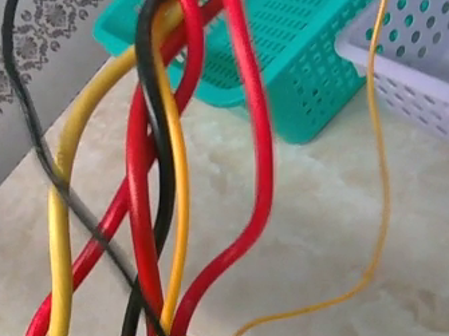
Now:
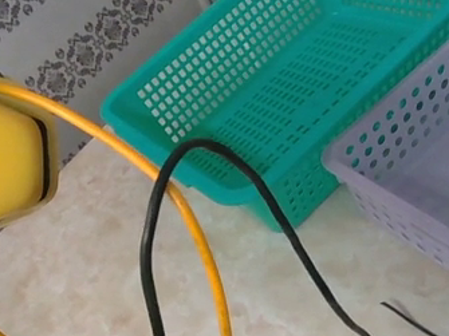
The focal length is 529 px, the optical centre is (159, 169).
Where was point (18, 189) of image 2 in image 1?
moved
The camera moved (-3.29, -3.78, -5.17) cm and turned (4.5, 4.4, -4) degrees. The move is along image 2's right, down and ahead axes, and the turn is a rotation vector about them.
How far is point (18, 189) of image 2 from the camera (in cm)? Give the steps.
In image 1: it moved, so can't triangulate
Depth ≈ 8.8 cm
